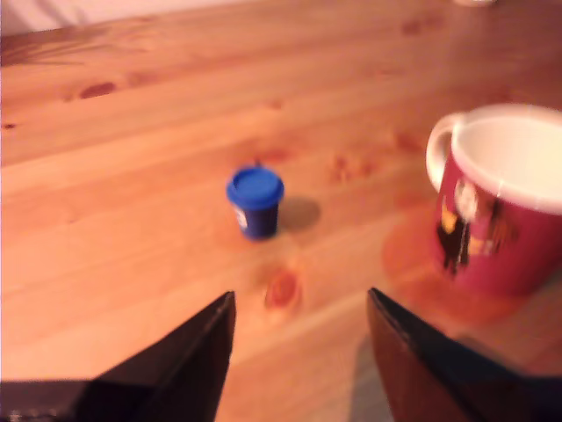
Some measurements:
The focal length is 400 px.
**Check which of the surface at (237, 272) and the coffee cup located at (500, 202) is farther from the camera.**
surface at (237, 272)

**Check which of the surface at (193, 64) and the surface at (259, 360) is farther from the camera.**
surface at (193, 64)

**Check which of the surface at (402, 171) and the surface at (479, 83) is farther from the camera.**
surface at (479, 83)

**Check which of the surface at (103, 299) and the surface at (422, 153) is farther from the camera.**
surface at (422, 153)

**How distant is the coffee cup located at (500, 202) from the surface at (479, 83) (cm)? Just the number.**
30.2

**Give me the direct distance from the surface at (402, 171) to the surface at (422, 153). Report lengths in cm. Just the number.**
3.3

